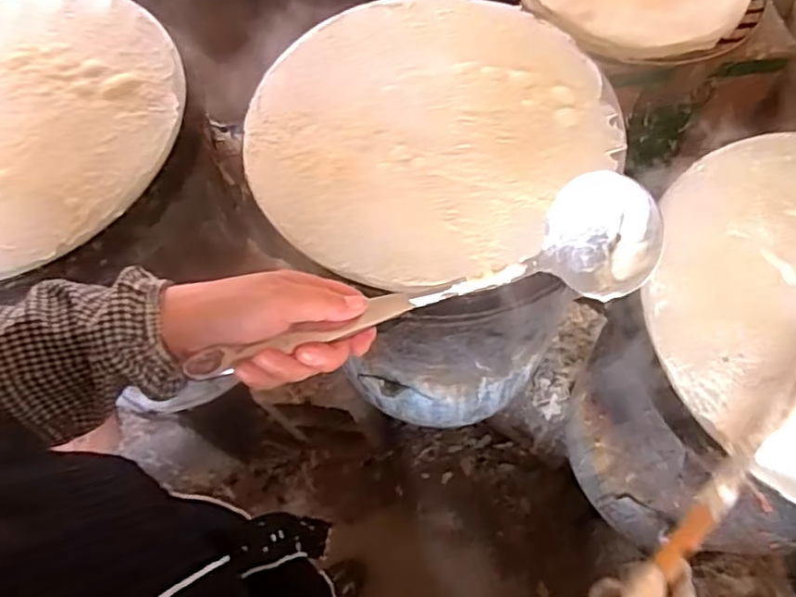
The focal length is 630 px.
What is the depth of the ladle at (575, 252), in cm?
44.5
